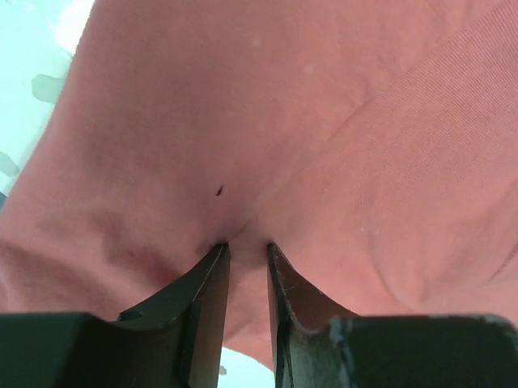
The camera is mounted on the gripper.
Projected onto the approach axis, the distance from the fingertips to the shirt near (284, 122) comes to 0.016 m.
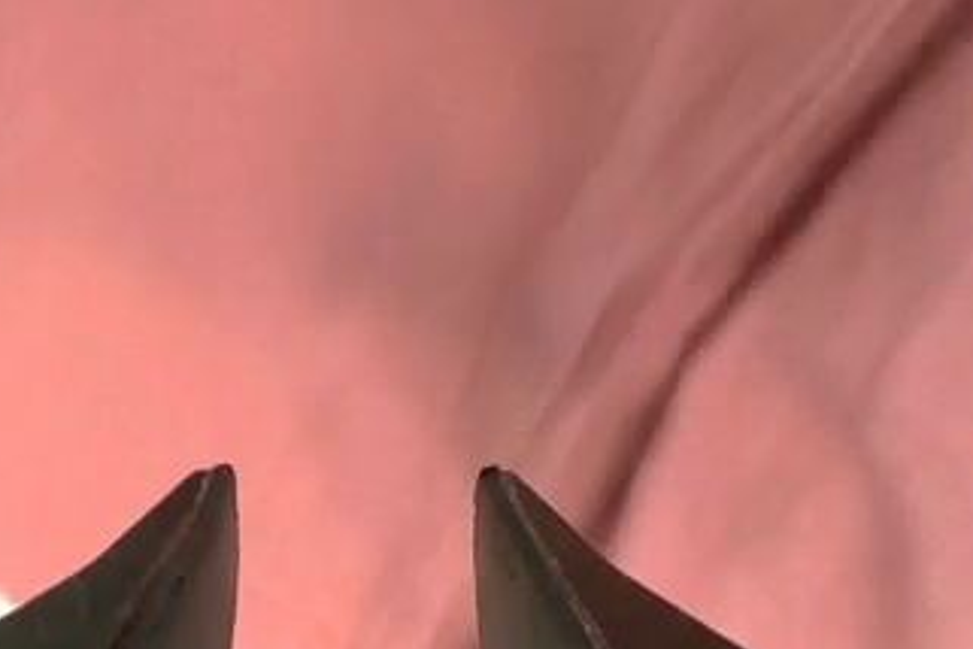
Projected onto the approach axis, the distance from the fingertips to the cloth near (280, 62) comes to 0.054 m.
